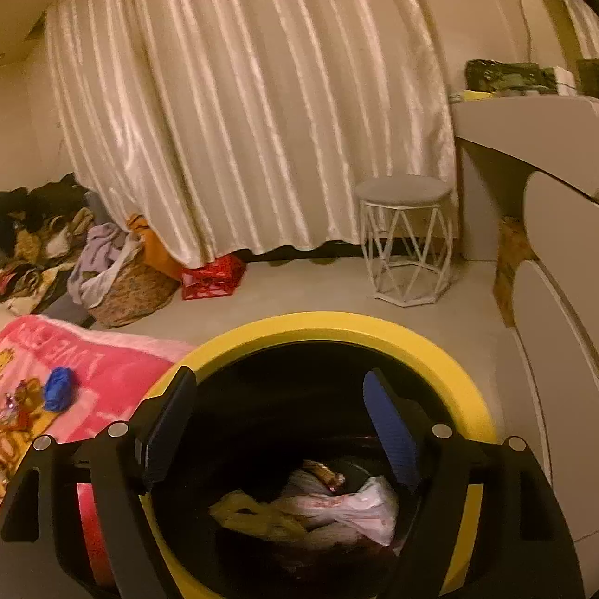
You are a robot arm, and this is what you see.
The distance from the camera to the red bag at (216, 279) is 146.8 centimeters.
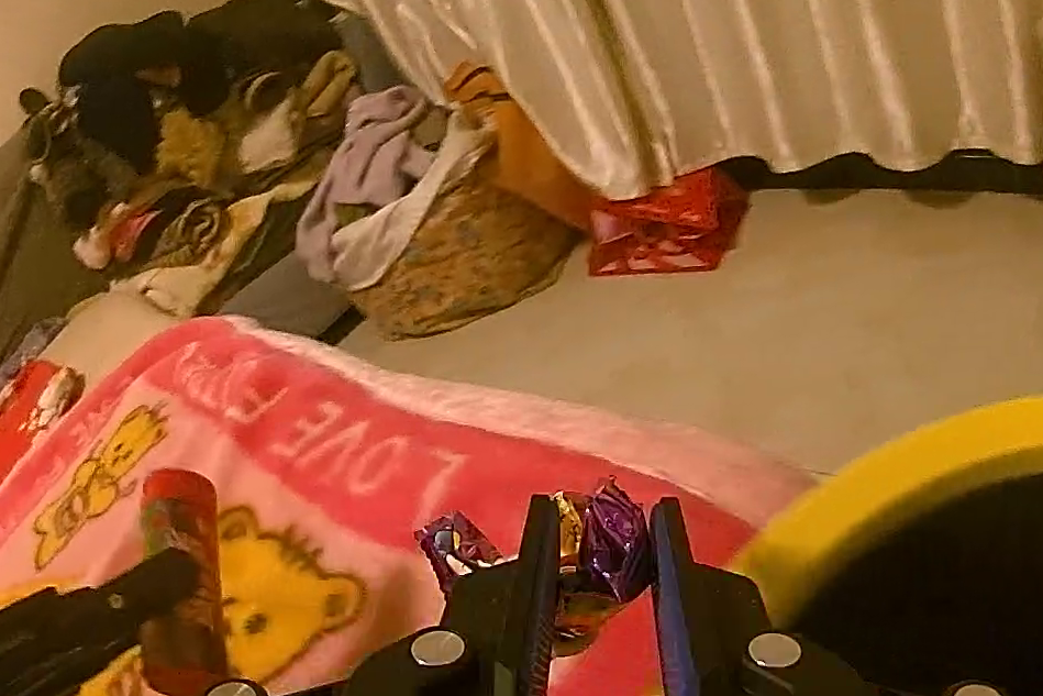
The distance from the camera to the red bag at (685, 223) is 140.0 centimeters.
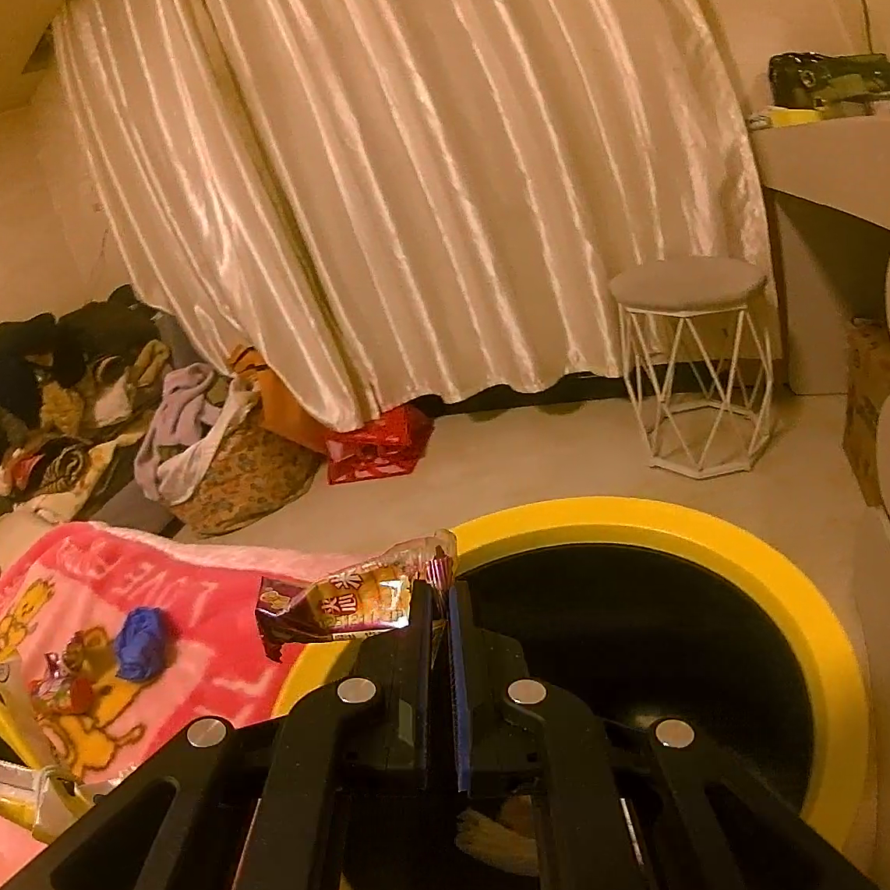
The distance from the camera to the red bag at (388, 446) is 150.5 centimeters.
